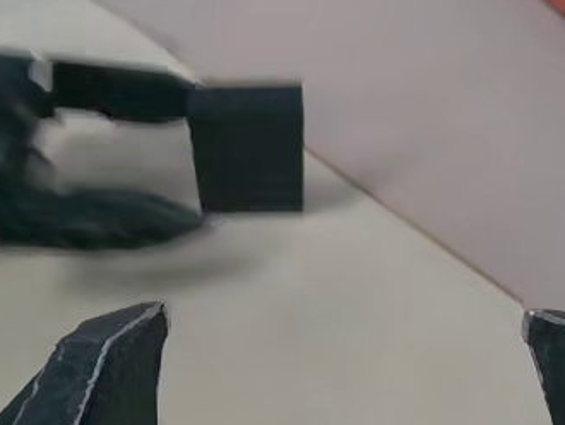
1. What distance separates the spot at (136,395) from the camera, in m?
approximately 0.081 meters
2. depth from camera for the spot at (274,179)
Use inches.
approximately 10.3 inches
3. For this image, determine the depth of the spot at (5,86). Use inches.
approximately 9.5 inches
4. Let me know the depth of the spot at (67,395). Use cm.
approximately 6.8 centimeters
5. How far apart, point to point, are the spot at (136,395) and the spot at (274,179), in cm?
approximately 18.4 centimeters
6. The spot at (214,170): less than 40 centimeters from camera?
yes
